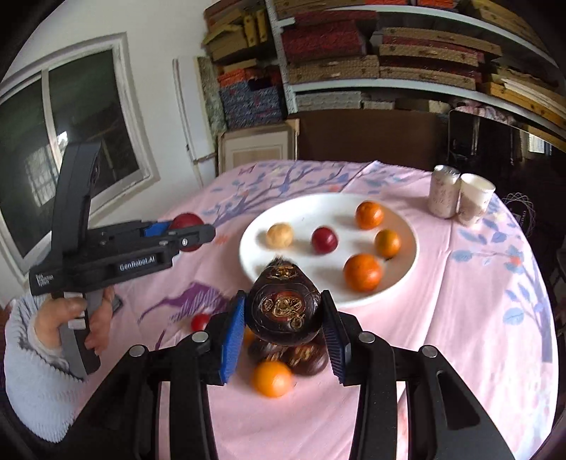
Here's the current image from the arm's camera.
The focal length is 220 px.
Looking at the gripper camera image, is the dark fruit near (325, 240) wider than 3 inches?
Nope.
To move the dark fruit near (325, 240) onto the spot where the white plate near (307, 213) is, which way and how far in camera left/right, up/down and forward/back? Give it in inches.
Left 0.5 inches, up 2.0 inches, forward 4.2 inches.
